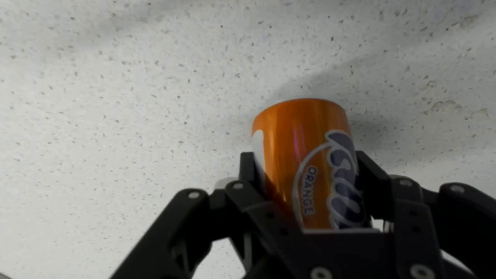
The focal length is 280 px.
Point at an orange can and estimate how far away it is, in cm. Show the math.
Pixel: (306, 159)
Edges: (259, 171), (357, 159)
Apparent size = √((357 - 259)² + (171 - 159)²) = 99 px
True size ≈ 4.9 cm
Depth = focal length × true size / apparent size = 280 × 4.9 / 99 = 13.9 cm
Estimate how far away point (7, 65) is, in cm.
18.6
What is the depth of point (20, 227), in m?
0.299
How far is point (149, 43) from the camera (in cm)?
17.8
